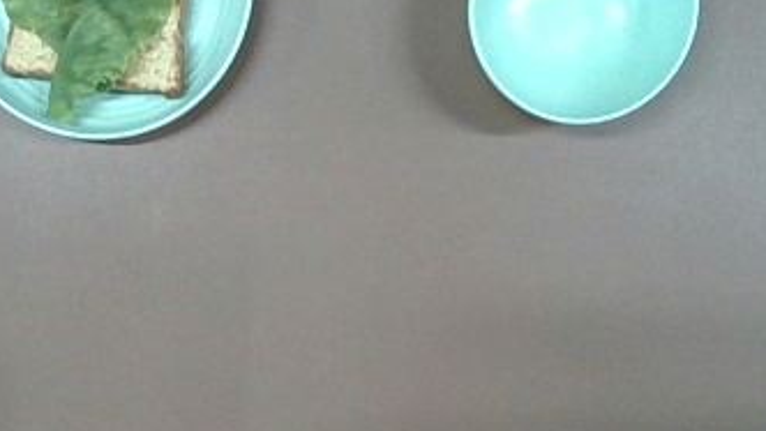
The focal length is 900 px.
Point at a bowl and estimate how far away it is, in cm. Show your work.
Location: (582, 1)
Opposite edges: (469, 5), (697, 5)
Size in the image = 697 - 469 = 228 px
Real size: about 13.3 cm
Depth = focal length * real size / size in the image = 900 * 13.3 / 228 = 52.5 cm
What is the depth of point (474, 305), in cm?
60.3
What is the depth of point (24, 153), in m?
0.60
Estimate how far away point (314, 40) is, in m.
0.58
